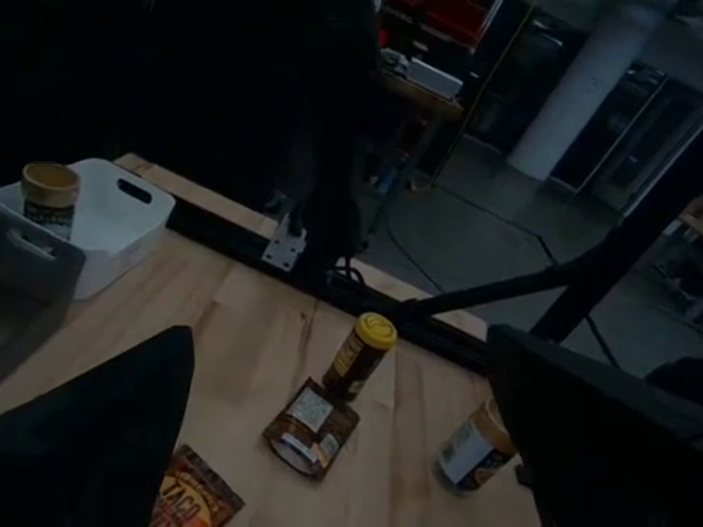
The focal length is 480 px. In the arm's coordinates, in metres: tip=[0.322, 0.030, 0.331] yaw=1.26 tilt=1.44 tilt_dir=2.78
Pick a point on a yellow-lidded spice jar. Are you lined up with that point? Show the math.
Yellow-lidded spice jar: pixel (368, 343)
Spot straight below the gripper: below the picture
Offset right in the picture ≈ 0.158 m
Offset up in the picture ≈ 0.349 m
Picture right, in the arm's axes = (cos(yaw), sin(yaw)) = (cos(1.26), sin(1.26)) = (0.306, 0.952)
Picture up, in the arm's axes = (-sin(yaw), cos(yaw)) = (-0.952, 0.306)
Move = offset right × picture right + offset up × picture up = 0.158 × (0.306, 0.952) + 0.349 × (-0.952, 0.306) = (-0.284, 0.257) m
Goal = tip + move = (0.322, 0.030) + (-0.284, 0.257) = (0.038, 0.287) m
Distance to move = √((-0.284)² + 0.257²) = 0.383 m
Lined up (within 0.02 m)? 0.383 ≥ 0.02, so no
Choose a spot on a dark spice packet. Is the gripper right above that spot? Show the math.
Dark spice packet: pixel (306, 434)
Spot straight below the gripper: below the picture
Offset right in the picture ≈ 0.120 m
Offset up in the picture ≈ 0.279 m
Picture right, in the arm's axes = (cos(yaw), sin(yaw)) = (cos(1.26), sin(1.26)) = (0.306, 0.952)
Picture up, in the arm's axes = (-sin(yaw), cos(yaw)) = (-0.952, 0.306)
Move = offset right × picture right + offset up × picture up = 0.120 × (0.306, 0.952) + 0.279 × (-0.952, 0.306) = (-0.229, 0.200) m
Goal = tip + move = (0.322, 0.030) + (-0.229, 0.200) = (0.093, 0.230) m
Distance to move = √((-0.229)² + 0.200²) = 0.304 m
Lined up (within 0.02 m)? 0.304 ≥ 0.02, so no
